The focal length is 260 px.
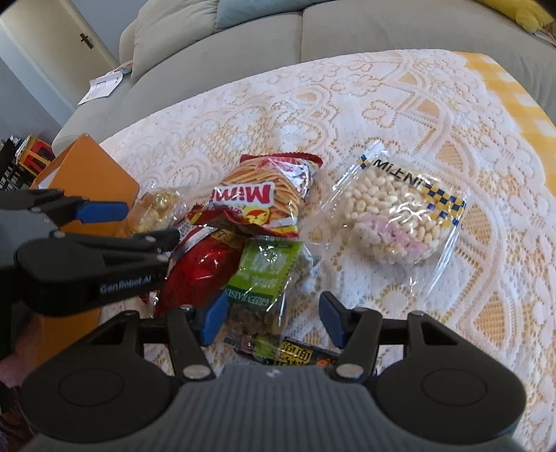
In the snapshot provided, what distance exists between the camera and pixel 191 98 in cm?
42.1

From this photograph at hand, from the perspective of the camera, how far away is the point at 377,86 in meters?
0.26

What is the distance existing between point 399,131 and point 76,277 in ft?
0.85

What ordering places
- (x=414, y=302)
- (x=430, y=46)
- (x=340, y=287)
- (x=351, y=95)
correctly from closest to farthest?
(x=414, y=302) → (x=340, y=287) → (x=351, y=95) → (x=430, y=46)

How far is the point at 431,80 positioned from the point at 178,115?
0.39 metres

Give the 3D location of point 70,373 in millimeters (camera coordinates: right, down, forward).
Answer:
(-52, 35, 44)

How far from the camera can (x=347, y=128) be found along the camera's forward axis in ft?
0.77

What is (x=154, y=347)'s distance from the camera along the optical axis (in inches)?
7.54

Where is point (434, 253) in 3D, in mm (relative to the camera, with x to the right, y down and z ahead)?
(105, 12, 147)

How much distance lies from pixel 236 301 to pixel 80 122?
3.303ft

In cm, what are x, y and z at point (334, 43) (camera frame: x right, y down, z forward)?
(11.1, -34.8, 37.2)

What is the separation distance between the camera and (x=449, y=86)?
218mm

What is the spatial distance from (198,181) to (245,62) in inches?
13.31

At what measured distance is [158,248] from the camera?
6.54 inches

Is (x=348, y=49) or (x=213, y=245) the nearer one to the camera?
(x=213, y=245)

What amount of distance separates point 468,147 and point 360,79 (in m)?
0.17

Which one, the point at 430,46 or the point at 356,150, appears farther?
the point at 430,46

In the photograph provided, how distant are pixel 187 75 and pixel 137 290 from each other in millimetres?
595

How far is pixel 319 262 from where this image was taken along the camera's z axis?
177mm

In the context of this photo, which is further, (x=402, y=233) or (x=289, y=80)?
(x=289, y=80)

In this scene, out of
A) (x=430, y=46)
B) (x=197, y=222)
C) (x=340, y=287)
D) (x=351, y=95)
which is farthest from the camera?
(x=430, y=46)

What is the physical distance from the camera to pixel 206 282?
7.23 inches

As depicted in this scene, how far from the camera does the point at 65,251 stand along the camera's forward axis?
10.0 centimetres
